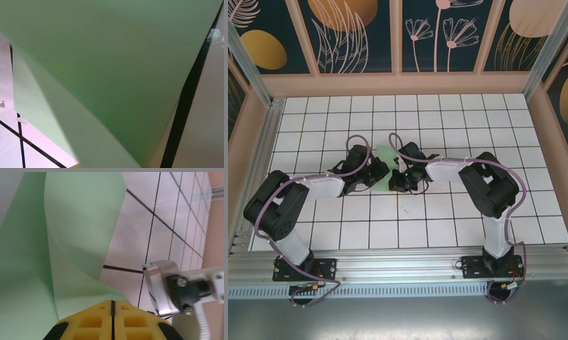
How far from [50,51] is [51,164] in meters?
0.075

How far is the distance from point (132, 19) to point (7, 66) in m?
0.092

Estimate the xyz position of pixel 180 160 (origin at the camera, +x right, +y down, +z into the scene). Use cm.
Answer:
(2.4, 2.7, 6.9)

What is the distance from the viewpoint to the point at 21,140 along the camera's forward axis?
0.134 metres

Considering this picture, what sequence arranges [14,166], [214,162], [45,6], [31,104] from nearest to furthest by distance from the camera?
[214,162]
[45,6]
[31,104]
[14,166]

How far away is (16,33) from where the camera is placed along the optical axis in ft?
0.328

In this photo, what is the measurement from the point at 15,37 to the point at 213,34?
0.305ft

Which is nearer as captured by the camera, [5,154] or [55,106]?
[55,106]

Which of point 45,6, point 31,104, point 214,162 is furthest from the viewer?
point 31,104

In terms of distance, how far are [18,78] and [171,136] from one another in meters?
0.094

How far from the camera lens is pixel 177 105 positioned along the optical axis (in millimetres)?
64

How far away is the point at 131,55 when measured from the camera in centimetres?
6.8

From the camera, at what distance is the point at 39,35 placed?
0.091 metres

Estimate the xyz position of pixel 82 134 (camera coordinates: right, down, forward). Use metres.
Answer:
(-0.014, 0.025, 0.091)

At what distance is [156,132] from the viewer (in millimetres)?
70

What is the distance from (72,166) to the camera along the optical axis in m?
0.076

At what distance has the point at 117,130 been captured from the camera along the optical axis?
0.078 m

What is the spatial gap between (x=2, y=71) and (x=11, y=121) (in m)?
0.038

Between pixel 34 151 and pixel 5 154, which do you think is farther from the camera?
pixel 5 154

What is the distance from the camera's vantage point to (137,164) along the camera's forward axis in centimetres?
7.6

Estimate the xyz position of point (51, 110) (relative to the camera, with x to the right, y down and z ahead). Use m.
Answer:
(-0.033, 0.014, 0.101)

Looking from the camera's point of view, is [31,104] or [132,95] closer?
[132,95]

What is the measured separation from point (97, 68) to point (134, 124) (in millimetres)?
26
